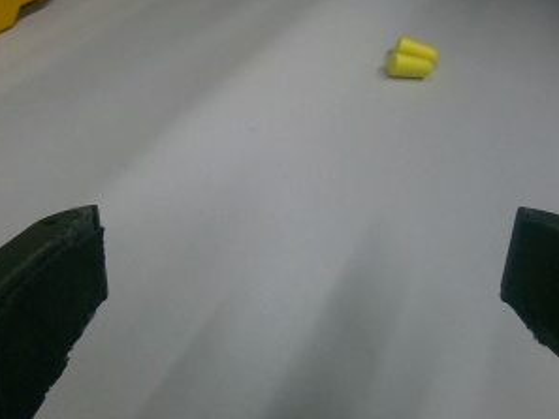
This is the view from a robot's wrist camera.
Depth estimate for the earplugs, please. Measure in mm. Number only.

222

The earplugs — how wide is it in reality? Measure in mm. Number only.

24

